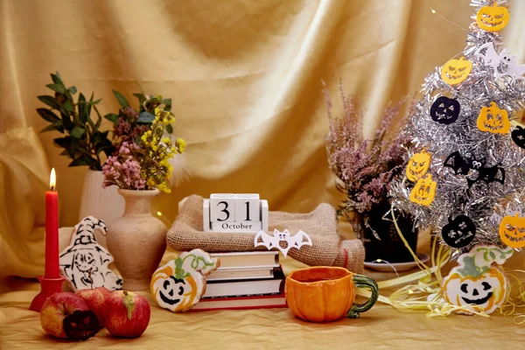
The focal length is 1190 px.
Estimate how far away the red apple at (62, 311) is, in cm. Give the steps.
Opposite edges: (73, 293), (46, 334)
True size ≈ 8.2 cm
Apparent size = √((73 - 46)² + (334 - 293)²) = 49 px
Depth = focal length · true size / apparent size = 1190 · 8.2 / 49 = 199.1 cm
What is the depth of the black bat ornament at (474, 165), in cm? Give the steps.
Opposite edges: (443, 164), (505, 179)
True size ≈ 11.3 cm
Apparent size = √((505 - 443)² + (179 - 164)²) = 64 px
Depth = focal length · true size / apparent size = 1190 · 11.3 / 64 = 210.1 cm
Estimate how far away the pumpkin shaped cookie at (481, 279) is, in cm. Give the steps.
Opposite edges: (441, 285), (508, 285)
True size ≈ 12.0 cm
Apparent size = 508 - 441 = 67 px
Depth = focal length · true size / apparent size = 1190 · 12.0 / 67 = 213.1 cm
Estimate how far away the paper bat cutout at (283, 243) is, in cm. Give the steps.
Opposite edges: (253, 243), (312, 243)
True size ≈ 10.8 cm
Apparent size = 312 - 253 = 59 px
Depth = focal length · true size / apparent size = 1190 · 10.8 / 59 = 217.8 cm
